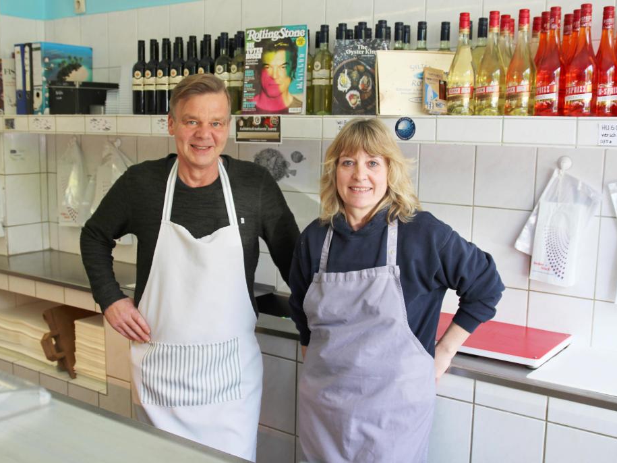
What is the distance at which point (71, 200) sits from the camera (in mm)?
3321

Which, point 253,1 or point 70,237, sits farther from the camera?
point 70,237

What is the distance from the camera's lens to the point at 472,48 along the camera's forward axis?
2079mm

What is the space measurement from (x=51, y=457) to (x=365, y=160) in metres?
0.91

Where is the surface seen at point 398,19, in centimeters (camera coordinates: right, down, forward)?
(31, -72, 236)

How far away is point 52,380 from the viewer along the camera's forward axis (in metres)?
3.03

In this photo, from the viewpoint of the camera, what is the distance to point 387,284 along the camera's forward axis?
61.9 inches

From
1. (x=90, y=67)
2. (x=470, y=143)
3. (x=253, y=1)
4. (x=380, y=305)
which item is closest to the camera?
(x=380, y=305)

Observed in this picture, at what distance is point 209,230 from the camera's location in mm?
1880

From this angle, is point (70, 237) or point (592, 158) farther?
point (70, 237)

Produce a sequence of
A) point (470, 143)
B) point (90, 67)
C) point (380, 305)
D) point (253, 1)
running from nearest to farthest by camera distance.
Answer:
point (380, 305) < point (470, 143) < point (253, 1) < point (90, 67)

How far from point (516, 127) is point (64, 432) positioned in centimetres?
129

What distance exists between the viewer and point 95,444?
112 centimetres

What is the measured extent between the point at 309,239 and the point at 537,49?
34.7 inches

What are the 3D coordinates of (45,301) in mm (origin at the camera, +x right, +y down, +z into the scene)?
(-1346, 357, 3527)

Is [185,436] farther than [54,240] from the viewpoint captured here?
No

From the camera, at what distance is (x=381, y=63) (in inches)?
79.4

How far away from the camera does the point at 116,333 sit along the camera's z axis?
105 inches

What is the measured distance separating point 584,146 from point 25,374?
2570 millimetres

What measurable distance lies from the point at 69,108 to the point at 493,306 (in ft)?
6.66

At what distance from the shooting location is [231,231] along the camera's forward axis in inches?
73.7

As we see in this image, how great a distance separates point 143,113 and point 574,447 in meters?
1.90

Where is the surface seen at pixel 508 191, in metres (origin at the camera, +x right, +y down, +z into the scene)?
(0.63, -0.13, 2.20)
